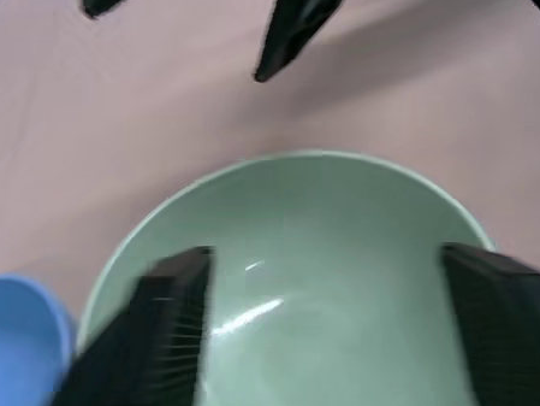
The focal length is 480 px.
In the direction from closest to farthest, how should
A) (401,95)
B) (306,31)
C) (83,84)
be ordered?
(306,31) < (401,95) < (83,84)

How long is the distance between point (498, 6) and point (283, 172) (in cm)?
20.8

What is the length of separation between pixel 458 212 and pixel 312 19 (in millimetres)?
77

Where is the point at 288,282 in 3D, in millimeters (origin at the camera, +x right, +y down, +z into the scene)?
(8, 36, 215)

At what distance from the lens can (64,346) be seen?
0.22 meters

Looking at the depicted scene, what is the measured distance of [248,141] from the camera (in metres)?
0.31

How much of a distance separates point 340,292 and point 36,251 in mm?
231

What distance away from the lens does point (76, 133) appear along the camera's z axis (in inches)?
15.63

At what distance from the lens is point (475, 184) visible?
0.772 feet

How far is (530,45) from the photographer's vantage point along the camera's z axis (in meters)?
0.27

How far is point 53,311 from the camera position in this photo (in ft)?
0.80

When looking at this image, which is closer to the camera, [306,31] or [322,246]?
[306,31]

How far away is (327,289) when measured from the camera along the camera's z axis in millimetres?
209

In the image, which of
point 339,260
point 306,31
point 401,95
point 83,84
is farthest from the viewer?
point 83,84

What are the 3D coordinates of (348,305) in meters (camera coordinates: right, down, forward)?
(0.034, 0.044, 0.204)

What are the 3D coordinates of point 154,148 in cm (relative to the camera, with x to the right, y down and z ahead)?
(-8.2, -3.8, 34.2)

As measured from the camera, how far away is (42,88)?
0.47m

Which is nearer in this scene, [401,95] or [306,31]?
[306,31]

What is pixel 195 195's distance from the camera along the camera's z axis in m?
0.20

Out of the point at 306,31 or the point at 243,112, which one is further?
the point at 243,112

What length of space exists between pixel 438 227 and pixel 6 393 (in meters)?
0.25

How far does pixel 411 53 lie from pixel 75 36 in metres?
0.37

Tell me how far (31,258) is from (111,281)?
0.580 feet
